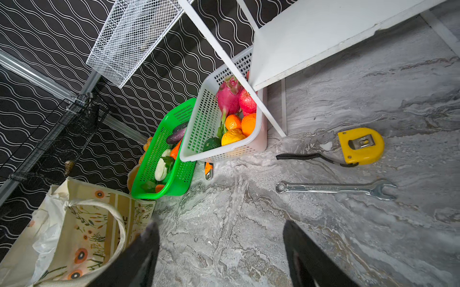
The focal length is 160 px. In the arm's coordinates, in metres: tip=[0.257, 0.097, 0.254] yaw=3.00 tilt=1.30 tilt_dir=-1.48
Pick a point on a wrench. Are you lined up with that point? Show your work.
Wrench: at (371, 188)
Spot straight below the gripper: (326, 269)
Gap right in the picture ≈ 0.100 m
Gap up in the picture ≈ 0.085 m
Picture right, in the arm's axes = (cos(yaw), sin(yaw)) = (cos(3.00), sin(3.00)) = (-0.990, 0.141)
Picture up, in the arm's axes = (-sin(yaw), cos(yaw)) = (-0.141, -0.990)
Move = gap right × picture right + gap up × picture up = 0.100 × (-0.990, 0.141) + 0.085 × (-0.141, -0.990) = (-0.111, -0.070) m
Goal = tip + move = (0.257, 0.097) + (-0.111, -0.070) = (0.146, 0.027) m
Length of the move = √((-0.111)² + (-0.070)²) = 0.131 m
Lined up (within 0.02 m)? 0.131 ≥ 0.02, so no
